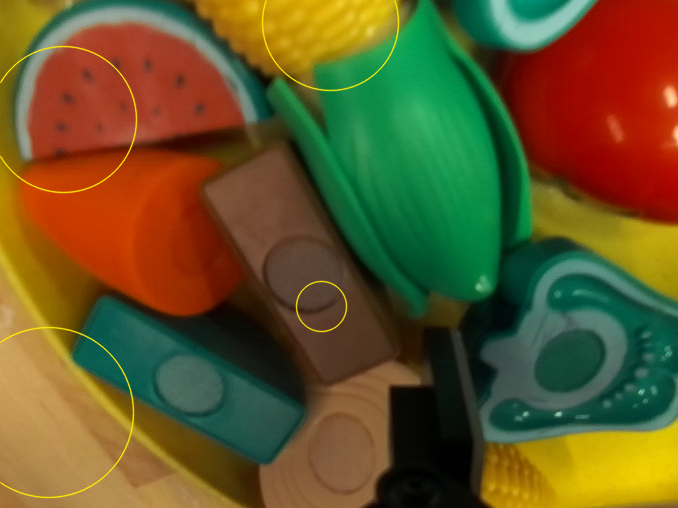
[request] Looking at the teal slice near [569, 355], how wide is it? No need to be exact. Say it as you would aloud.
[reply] Six centimetres.
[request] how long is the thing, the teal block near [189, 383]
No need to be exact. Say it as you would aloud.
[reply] Five centimetres.
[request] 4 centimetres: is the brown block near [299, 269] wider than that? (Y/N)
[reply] N.
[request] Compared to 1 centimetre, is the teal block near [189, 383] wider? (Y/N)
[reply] Y.
